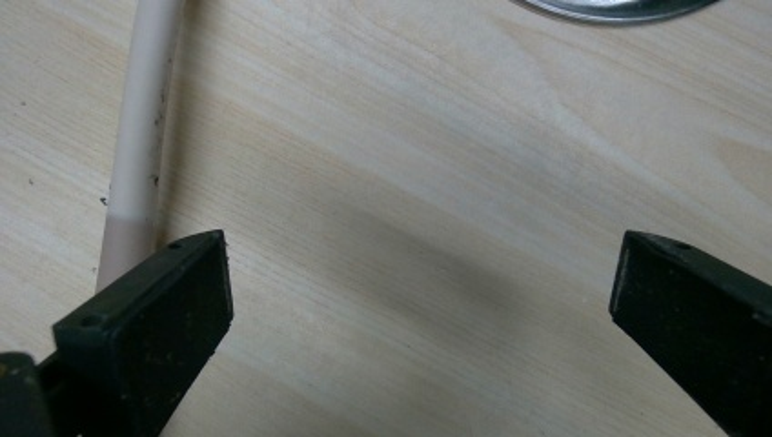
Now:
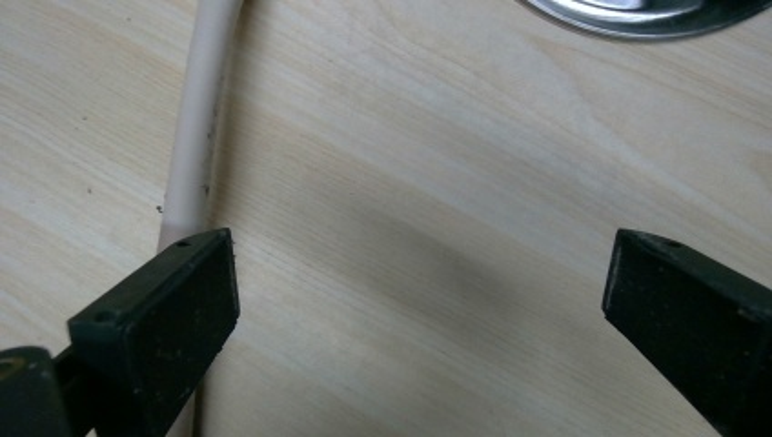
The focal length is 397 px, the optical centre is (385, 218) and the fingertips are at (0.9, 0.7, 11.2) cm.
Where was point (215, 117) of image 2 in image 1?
[163, 102]
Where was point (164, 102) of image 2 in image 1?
[110, 86]
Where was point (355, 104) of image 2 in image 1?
[315, 89]
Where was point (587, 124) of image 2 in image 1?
[554, 111]
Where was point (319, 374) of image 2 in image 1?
[280, 370]
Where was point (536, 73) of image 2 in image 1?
[502, 57]
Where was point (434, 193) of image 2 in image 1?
[397, 182]
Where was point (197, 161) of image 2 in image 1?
[144, 149]
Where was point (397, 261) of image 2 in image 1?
[362, 254]
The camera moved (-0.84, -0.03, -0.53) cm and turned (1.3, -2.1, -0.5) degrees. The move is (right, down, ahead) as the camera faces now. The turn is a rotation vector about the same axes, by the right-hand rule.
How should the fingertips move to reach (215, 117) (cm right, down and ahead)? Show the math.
In image 1: (163, 102)
Lens distortion: small
With the camera's turn undone = (163, 102) rotated by (-1.3, 2.1, 0.5) degrees = (184, 112)
Shift in x = 184 − 215 = -31 px
Pixels from centre = 184 − 385 = -201 px
Depth = (focal length × move right − pixels from centre × move ahead) ÷ shift = (397 × (-0.84) − (-201) × (-0.53)) ÷ (-31) = (-333.48 − 106.53) ÷ (-31) = -440.01 ÷ (-31) = 14.2 cm
Right of the camera = (x − centre x) × depth ÷ focal length = (215 − 385) × 14.2 ÷ 397 = -6.1 cm
Down from the camera = (y − centre y) × depth ÷ focal length = (117 − 218) × 14.2 ÷ 397 = -3.6 cm
From the fingertips = (right, down, depth) − fingertips = (-6.1, -3.6, 14.2) − (0.9, 0.7, 11.2) = (-7.0, -4.3, 3.0) cm
Between the fingers? no
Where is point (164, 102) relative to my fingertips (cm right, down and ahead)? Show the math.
In image 1: (110, 86)
Lens distortion: small
With the camera's turn undone = (110, 86) rotated by (-1.3, 2.1, 0.5) degrees = (134, 97)
Shift in x = 134 − 164 = -30 px
Pixels from centre = 134 − 385 = -251 px
Depth = (focal length × move right − pixels from centre × move ahead) ÷ shift = (397 × (-0.84) − (-251) × (-0.53)) ÷ (-30) = (-333.48 − 133.03) ÷ (-30) = -466.51 ÷ (-30) = 15.6 cm
Right of the camera = (x − centre x) × depth ÷ focal length = (164 − 385) × 15.6 ÷ 397 = -8.7 cm
Down from the camera = (y − centre y) × depth ÷ focal length = (102 − 218) × 15.6 ÷ 397 = -4.6 cm
From the fingertips = (right, down, depth) − fingertips = (-8.7, -4.6, 15.6) − (0.9, 0.7, 11.2) = (-9.6, -5.3, 4.4) cm
Between the fingers? no
